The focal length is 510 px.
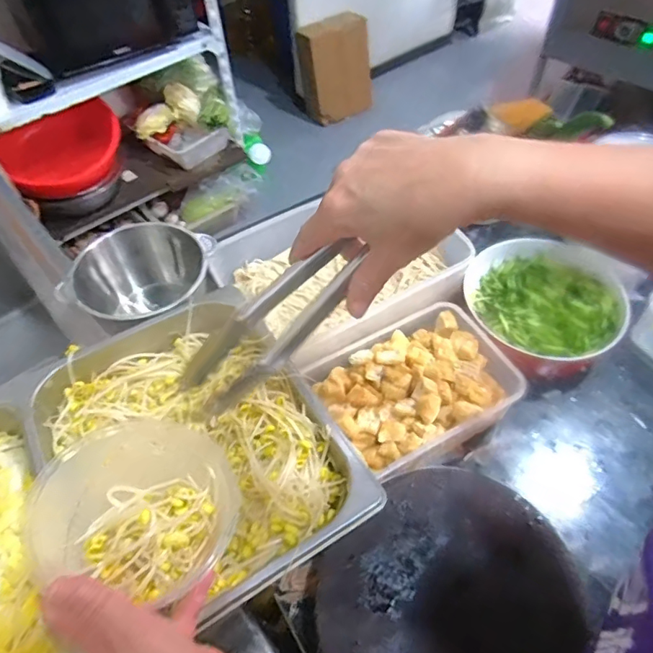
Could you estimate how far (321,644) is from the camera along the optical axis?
1.476ft

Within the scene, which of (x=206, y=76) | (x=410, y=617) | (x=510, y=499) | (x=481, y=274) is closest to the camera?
(x=410, y=617)

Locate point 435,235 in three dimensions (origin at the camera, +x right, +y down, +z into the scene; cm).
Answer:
(6.2, -5.2, 28.8)

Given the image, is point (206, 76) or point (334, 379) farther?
point (206, 76)

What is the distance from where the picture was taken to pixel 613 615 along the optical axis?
320 millimetres

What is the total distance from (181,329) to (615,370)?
0.548 meters

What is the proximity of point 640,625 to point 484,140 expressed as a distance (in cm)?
28.6

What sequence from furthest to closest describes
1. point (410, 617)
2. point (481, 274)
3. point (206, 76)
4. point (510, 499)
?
point (206, 76), point (481, 274), point (510, 499), point (410, 617)

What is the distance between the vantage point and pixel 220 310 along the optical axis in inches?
23.38

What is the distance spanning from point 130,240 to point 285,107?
218.4cm

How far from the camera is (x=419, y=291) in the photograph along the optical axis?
2.131 feet

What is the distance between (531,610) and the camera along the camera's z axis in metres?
0.464

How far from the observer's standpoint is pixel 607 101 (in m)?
2.126

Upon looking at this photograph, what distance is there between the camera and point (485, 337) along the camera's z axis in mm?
598

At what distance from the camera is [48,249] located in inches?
32.99

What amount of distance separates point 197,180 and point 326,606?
1677mm

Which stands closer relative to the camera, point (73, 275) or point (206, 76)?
point (73, 275)

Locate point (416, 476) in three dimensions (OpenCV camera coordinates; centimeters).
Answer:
(9.5, 15.8, 53.4)

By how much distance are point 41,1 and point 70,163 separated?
1.630ft

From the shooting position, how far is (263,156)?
1966 mm

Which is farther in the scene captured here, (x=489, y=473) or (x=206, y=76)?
(x=206, y=76)

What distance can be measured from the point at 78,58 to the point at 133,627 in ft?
5.505

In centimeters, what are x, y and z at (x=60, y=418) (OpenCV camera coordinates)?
(-28.2, 9.7, 53.7)
